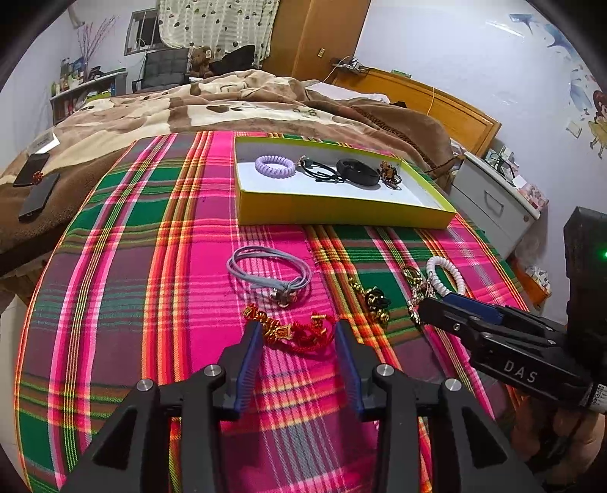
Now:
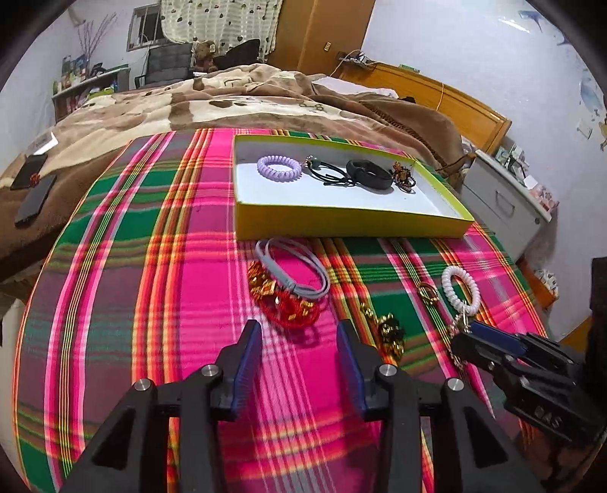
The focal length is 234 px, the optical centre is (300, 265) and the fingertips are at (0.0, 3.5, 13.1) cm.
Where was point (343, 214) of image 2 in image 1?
[333, 203]
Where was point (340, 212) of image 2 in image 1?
[331, 201]
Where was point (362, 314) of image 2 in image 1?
[350, 287]
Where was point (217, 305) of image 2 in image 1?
[222, 277]
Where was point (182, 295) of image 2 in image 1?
[191, 268]
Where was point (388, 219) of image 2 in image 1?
[374, 208]
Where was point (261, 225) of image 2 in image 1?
[261, 212]
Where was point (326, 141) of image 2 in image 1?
[318, 143]
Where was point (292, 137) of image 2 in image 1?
[287, 139]
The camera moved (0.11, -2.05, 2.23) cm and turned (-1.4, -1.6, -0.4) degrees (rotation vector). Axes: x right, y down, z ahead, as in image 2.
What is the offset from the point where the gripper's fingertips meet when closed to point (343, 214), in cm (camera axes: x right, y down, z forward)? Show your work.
Match in image 1: (333, 203)
Lens distortion: too large to triangulate
Estimated depth ≈ 17.5 cm
Right of the camera = (x − centre x) × depth / focal length = (343 − 300) × 17.5 / 234 = 3.2 cm
Down from the camera = (y − centre y) × depth / focal length = (214 − 265) × 17.5 / 234 = -3.8 cm
Offset = (right, down, depth) − fingertips = (3.2, -3.8, 17.5) − (0.0, 3.5, 13.1) = (3.2, -7.3, 4.4) cm
Between the fingers? no
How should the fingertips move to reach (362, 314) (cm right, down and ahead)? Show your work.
Match in image 1: (350, 287)
Lens distortion: small
With the camera's turn undone = (350, 287) rotated by (1.4, 1.6, 0.4) degrees = (357, 282)
Disparity in y = 282 − 314 = -32 px
Pixels from centre = 282 − 265 = 17 px
Depth = (focal length × move down − pixels from centre × move ahead) / disparity = (234 × (-2.05) − 17 × 2.23) / (-32) = (-479.7 − 37.91) / (-32) = -517.61 / (-32) = 16.2 cm
Right of the camera ≈ 4.5 cm
Down from the camera ≈ 3.6 cm
Offset = (right, down, depth) − fingertips = (4.5, 3.6, 16.2) − (0.0, 3.5, 13.1) = (4.5, 0.1, 3.1) cm
Between the fingers? no
